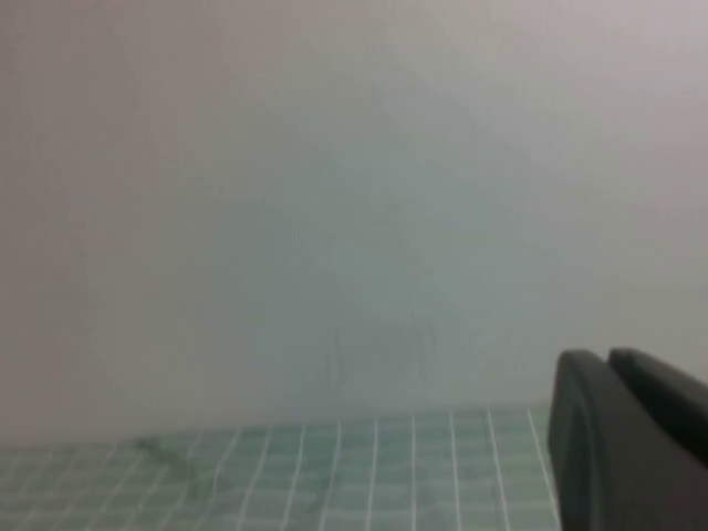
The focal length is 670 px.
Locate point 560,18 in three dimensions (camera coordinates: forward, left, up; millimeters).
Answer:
(667, -213, 253)

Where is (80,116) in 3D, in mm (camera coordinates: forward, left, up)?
(772, 303, 180)

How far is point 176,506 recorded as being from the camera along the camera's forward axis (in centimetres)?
78.2

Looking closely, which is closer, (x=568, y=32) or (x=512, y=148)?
(x=568, y=32)

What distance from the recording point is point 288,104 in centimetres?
73.1

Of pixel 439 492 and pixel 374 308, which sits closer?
pixel 439 492

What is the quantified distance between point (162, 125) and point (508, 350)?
487mm

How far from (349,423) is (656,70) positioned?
545 millimetres

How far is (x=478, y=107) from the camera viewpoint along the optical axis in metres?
0.706

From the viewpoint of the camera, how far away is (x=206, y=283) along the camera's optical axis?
83.3 cm

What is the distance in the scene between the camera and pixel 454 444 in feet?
2.616

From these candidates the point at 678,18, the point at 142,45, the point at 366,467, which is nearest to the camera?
the point at 678,18

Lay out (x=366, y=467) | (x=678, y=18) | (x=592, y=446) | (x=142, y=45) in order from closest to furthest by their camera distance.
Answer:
(x=592, y=446)
(x=678, y=18)
(x=142, y=45)
(x=366, y=467)

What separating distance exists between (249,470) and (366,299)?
254 millimetres

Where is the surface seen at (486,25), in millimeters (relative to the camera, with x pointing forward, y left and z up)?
(677, -142, 249)

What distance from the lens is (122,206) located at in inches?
31.73

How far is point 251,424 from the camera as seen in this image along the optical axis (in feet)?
2.993

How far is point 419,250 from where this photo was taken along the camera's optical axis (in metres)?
0.777

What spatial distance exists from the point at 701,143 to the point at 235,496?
2.092 feet

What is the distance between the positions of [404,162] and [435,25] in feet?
0.466

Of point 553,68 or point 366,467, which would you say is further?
point 366,467

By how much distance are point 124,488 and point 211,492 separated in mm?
127

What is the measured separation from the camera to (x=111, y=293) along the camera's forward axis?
0.858 metres
